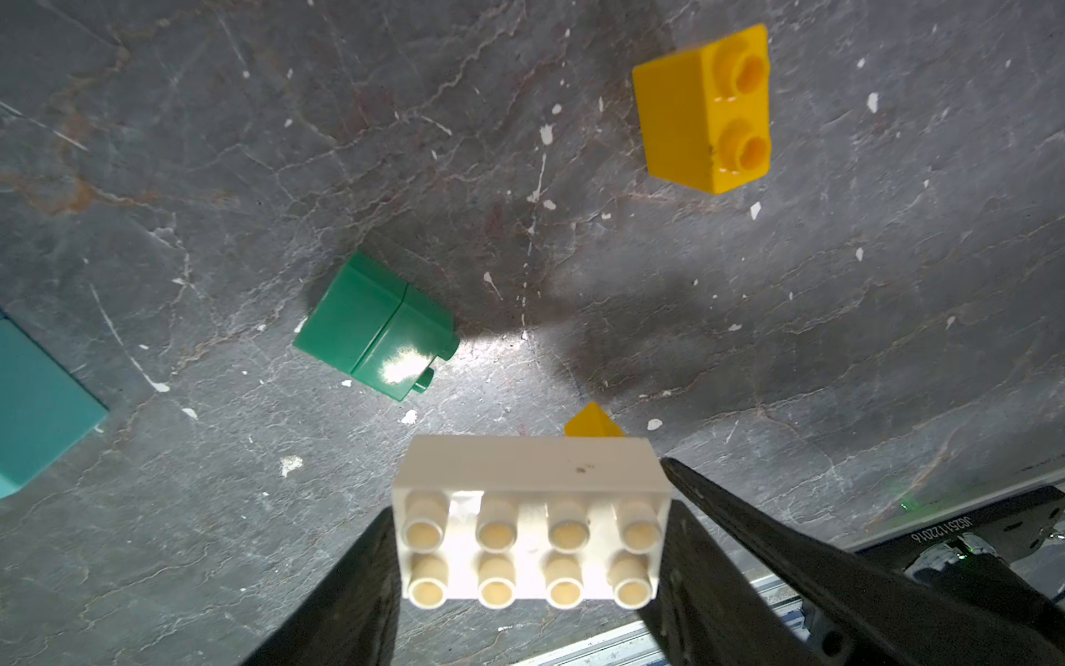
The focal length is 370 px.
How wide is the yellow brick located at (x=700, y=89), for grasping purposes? 3.7 cm
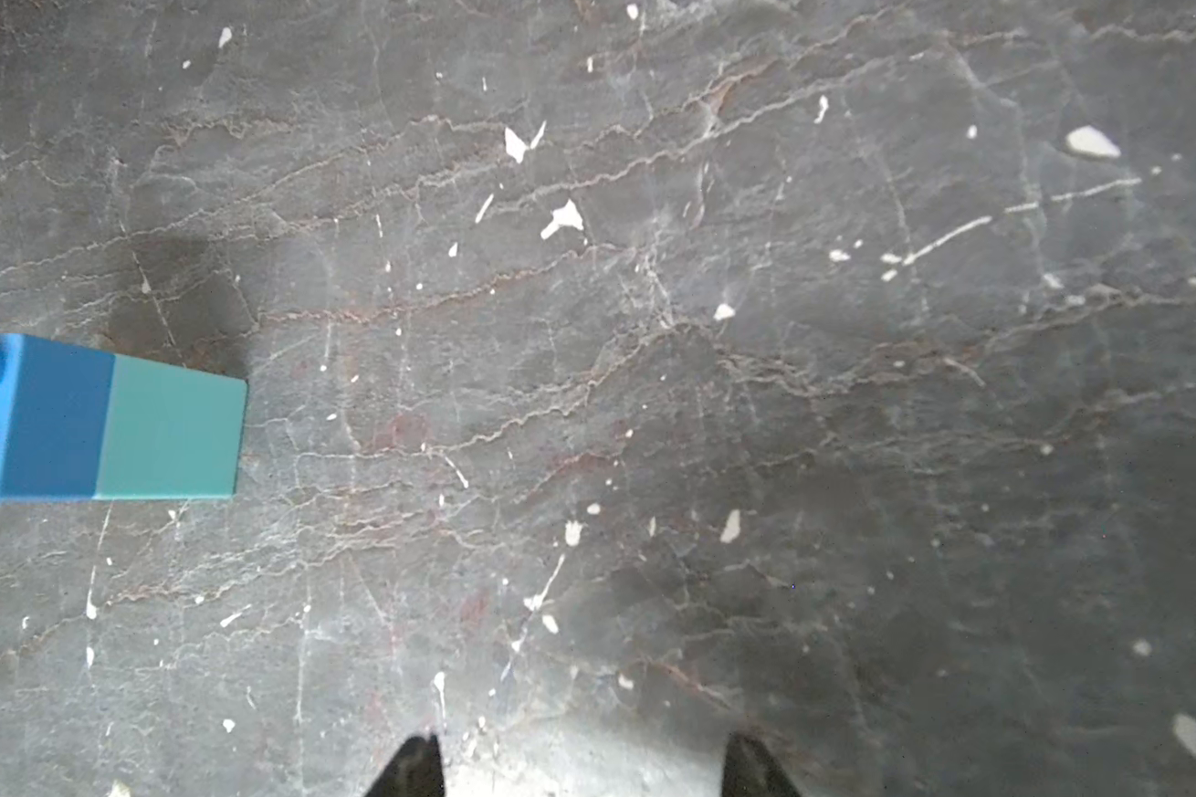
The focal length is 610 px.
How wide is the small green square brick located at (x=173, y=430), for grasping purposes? 3.3 cm
